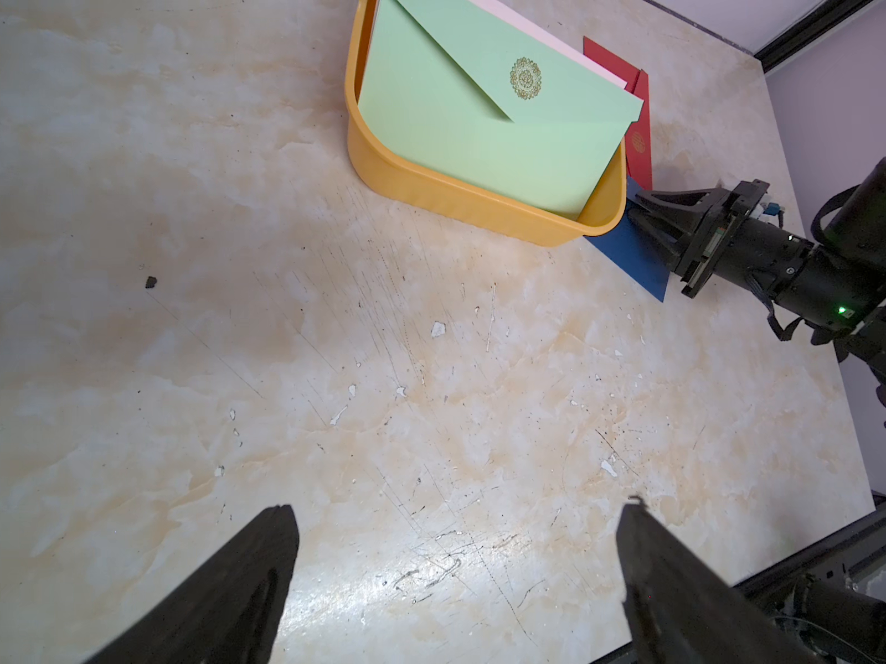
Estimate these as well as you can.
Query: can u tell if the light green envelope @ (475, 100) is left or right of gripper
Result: Right.
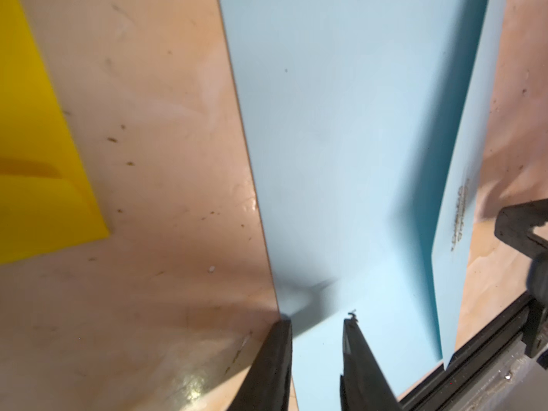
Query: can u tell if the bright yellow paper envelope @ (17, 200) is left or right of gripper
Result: Left.
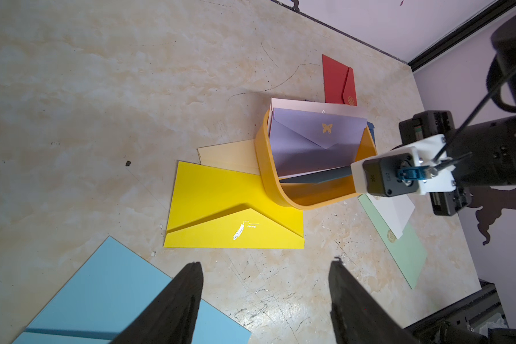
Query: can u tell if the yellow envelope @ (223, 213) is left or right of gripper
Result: Left.
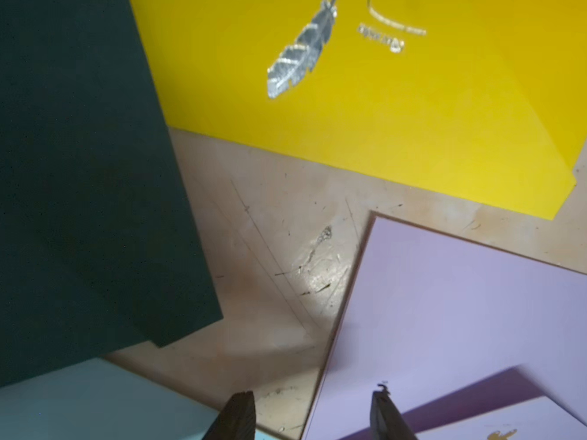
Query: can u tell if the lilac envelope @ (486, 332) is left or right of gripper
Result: Right.
